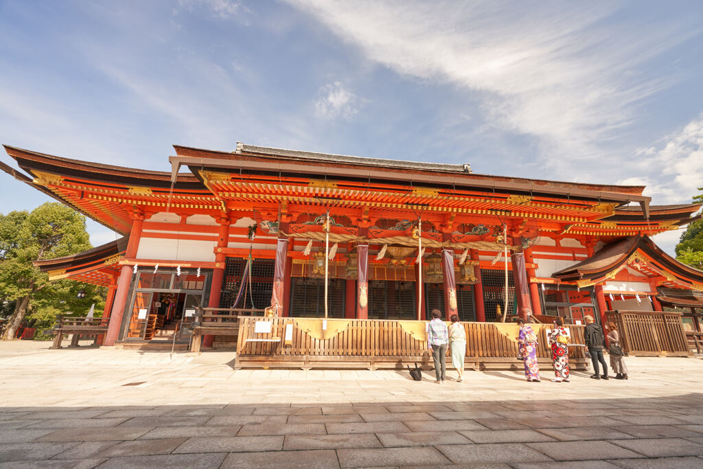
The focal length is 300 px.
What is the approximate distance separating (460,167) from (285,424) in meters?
18.5

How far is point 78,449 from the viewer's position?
2.58 meters

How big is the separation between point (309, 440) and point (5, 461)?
2.35m

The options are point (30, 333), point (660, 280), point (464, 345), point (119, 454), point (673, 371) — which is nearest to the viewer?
point (119, 454)

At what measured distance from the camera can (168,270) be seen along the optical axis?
39.7 ft

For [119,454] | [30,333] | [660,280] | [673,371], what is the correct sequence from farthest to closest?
[30,333] → [660,280] → [673,371] → [119,454]

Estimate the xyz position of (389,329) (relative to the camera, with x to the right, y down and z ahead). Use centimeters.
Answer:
(109, 271, 867)

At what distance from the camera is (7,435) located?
2924 millimetres

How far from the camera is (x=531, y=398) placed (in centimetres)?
520

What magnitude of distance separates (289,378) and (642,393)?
7220mm

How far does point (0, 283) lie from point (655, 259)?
36405 mm

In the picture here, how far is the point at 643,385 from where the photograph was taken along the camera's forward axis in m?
6.83

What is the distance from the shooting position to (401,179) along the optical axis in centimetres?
974

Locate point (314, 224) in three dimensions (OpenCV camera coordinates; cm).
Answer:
(-130, -37, 1075)

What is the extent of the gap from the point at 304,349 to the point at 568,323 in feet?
37.9

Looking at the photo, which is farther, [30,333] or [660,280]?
[30,333]

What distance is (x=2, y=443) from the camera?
2.70 m

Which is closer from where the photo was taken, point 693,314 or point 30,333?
point 693,314

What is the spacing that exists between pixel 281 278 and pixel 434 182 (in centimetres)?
583

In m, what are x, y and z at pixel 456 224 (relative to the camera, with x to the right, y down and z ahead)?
(4.05, -0.37, 11.64)

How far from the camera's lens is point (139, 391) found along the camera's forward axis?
5.25 meters

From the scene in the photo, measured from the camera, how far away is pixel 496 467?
2.30 meters

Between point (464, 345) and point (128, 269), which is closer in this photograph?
point (464, 345)
